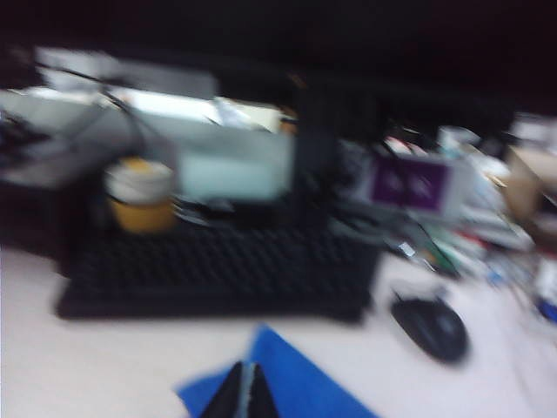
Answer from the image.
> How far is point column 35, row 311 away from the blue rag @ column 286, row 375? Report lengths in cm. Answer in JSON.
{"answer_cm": 30.8}
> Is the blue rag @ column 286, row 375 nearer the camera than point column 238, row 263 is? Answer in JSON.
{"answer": true}
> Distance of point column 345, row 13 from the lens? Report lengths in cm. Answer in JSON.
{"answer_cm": 41.1}
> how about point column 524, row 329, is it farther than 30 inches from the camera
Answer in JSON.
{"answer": false}
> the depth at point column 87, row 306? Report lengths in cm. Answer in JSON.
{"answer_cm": 44.2}
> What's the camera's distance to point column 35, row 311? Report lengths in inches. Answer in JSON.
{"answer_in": 18.2}
